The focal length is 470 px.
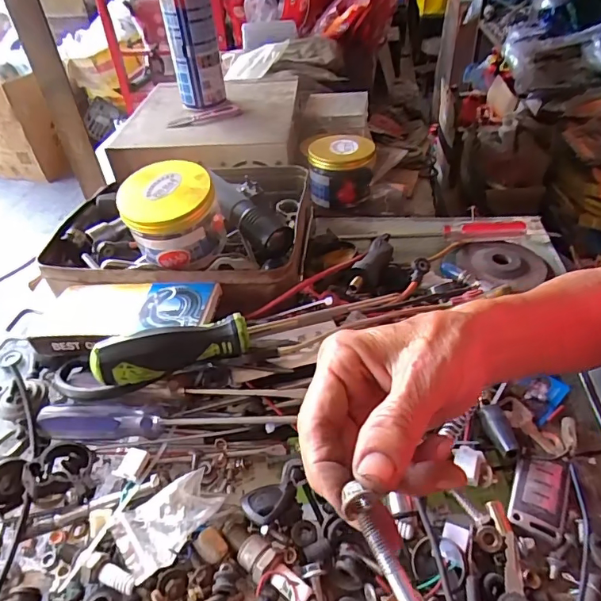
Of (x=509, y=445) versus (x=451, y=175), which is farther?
(x=451, y=175)

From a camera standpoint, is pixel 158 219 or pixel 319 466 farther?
pixel 158 219

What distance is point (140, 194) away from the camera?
40.0 cm

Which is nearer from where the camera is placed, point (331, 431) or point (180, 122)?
point (331, 431)

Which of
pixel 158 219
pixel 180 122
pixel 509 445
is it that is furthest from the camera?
pixel 180 122

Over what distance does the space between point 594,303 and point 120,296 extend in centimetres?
37.9

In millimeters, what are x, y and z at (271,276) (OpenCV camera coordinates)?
(-25, -21, 407)

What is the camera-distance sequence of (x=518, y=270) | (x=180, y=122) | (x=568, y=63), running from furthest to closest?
1. (x=568, y=63)
2. (x=180, y=122)
3. (x=518, y=270)

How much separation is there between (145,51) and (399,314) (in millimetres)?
1151

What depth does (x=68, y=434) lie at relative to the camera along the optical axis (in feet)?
1.13

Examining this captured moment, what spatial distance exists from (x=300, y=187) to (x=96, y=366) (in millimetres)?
338

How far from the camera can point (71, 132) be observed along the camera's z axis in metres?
0.53

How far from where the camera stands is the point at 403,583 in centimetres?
17.2

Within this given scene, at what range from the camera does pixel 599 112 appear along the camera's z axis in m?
1.40

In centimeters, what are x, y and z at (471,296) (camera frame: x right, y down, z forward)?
(15.2, -0.4, 41.9)

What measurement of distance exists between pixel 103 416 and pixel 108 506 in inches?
2.48

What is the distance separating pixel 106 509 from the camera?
0.30 meters

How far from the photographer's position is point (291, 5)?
3.455ft

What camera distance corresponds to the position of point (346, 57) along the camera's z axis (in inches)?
43.29

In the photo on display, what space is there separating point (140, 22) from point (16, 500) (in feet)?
4.18

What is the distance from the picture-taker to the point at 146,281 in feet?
1.36

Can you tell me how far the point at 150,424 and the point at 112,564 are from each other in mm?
88

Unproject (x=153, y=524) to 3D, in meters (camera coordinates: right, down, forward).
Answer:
(-0.090, 0.137, 0.289)
